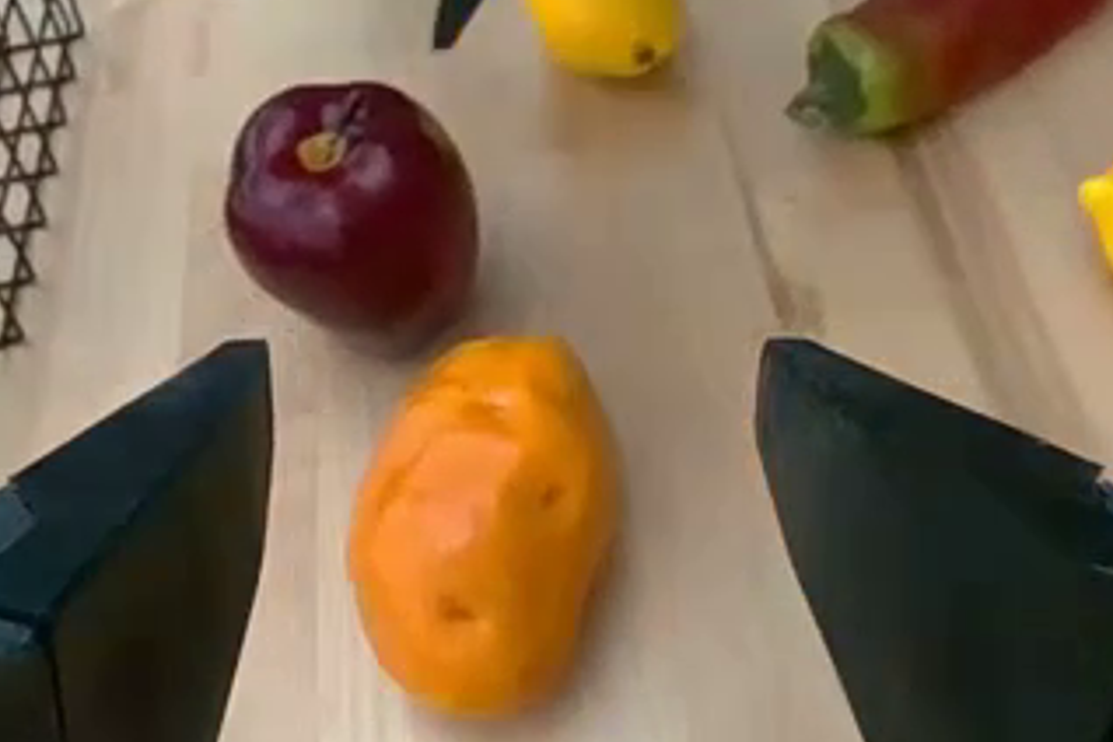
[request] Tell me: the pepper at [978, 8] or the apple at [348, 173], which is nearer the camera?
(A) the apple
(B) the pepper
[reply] A
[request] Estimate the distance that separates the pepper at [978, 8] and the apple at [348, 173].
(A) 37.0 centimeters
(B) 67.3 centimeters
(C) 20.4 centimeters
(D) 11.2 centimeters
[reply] C
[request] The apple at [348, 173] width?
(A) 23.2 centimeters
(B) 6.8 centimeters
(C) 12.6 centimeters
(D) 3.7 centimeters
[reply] B
